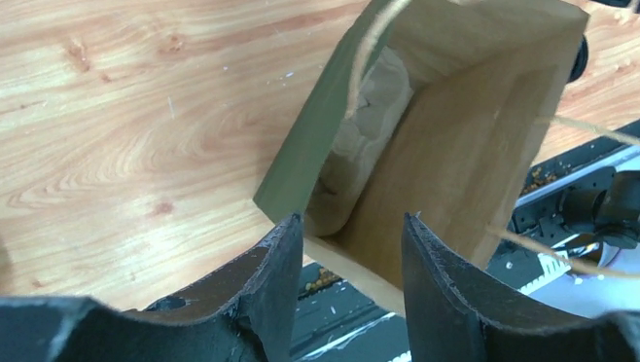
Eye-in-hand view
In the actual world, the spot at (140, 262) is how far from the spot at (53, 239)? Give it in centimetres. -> 8.0 centimetres
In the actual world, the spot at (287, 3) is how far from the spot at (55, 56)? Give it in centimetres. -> 24.0 centimetres
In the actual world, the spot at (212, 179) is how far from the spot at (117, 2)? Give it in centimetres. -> 20.2 centimetres
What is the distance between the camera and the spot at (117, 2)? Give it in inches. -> The spot at (117, 2) sits about 17.3 inches away.
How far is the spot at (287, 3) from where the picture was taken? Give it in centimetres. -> 48.1 centimetres from the camera.
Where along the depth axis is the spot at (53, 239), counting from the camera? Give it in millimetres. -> Roughly 427 millimetres.
